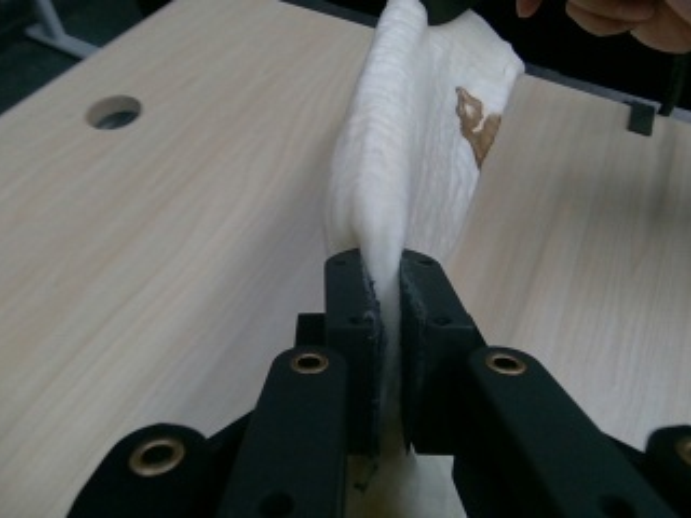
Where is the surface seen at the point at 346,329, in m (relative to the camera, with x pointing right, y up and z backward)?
(0.000, -0.011, -0.076)

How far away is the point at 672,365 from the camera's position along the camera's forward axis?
0.30 metres

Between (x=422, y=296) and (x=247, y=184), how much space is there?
31.2cm

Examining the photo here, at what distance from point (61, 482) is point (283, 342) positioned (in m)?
0.14

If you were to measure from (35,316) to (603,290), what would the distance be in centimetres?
38.5

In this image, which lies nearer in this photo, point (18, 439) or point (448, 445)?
point (448, 445)

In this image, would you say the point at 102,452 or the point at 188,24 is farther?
the point at 188,24

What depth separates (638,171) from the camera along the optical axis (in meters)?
0.40

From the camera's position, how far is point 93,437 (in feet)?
0.85

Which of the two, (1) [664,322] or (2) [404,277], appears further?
(1) [664,322]

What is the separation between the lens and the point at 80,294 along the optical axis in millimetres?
311

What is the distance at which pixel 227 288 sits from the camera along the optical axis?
31.9 centimetres

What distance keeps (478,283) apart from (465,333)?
0.869 feet

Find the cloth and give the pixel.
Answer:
(409, 162)

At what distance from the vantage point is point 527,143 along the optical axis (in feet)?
1.37

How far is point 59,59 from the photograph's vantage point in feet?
5.17

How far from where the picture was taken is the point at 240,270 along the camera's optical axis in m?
0.33

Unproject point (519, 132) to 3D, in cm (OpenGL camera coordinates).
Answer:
(15.7, 11.4, -42.6)
